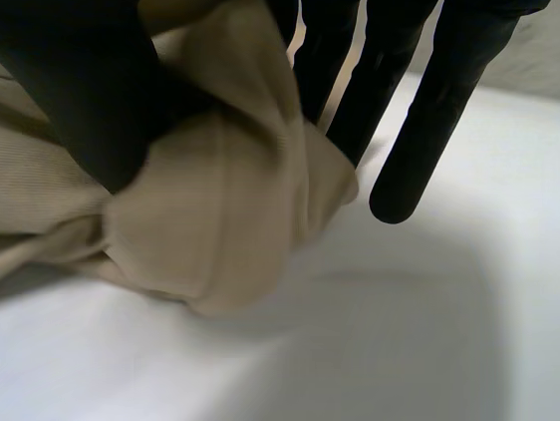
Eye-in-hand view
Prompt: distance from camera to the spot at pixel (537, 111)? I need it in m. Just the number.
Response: 0.408

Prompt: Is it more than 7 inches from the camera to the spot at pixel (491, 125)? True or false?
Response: true

